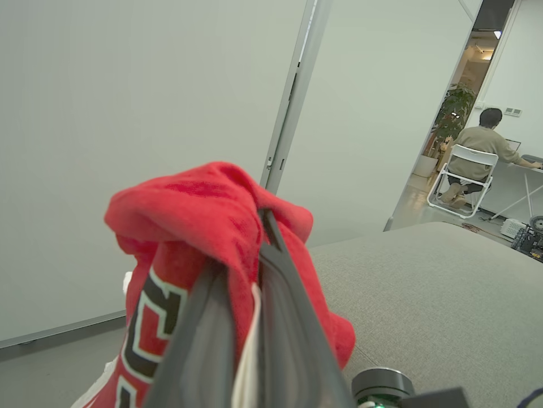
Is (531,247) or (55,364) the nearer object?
(55,364)

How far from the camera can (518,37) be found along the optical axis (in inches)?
130.08

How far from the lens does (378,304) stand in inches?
20.16

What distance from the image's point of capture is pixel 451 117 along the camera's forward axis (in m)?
4.290

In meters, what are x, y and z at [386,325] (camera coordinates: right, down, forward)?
(0.185, 0.196, 0.471)

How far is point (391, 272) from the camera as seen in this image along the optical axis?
623 mm

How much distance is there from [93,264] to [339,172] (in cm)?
84.3

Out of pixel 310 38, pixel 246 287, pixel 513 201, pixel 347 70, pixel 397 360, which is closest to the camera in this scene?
pixel 246 287

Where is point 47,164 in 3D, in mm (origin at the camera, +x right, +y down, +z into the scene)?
(-386, -69, 429)

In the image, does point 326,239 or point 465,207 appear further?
point 465,207

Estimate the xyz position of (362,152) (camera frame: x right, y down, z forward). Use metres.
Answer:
(0.351, -0.201, 1.105)

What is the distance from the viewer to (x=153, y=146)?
21.54 inches

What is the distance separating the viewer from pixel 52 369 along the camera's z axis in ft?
1.770

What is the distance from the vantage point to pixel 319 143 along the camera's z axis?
35.85 inches

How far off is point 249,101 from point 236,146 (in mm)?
113

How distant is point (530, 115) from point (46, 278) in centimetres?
451.8

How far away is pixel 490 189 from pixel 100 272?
418.7cm

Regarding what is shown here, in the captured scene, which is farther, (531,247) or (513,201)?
(513,201)

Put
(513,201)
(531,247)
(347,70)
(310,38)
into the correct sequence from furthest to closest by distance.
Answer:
(513,201)
(531,247)
(347,70)
(310,38)

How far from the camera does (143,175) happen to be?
55.7 cm

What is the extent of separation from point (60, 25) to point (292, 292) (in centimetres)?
52.1

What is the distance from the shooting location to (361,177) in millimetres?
1180

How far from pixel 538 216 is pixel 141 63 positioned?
10.184 feet
